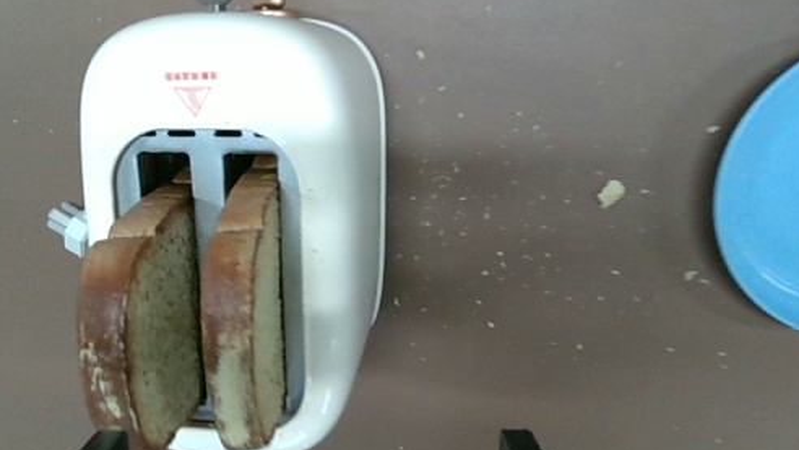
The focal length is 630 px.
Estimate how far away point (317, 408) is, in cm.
30.9
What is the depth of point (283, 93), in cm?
27.4
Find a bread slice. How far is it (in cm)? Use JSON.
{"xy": [241, 314], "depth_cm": 22.8}
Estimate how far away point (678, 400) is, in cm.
45.1
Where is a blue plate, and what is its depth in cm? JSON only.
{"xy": [793, 182], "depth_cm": 39.8}
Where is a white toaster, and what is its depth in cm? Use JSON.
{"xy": [197, 90], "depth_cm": 27.6}
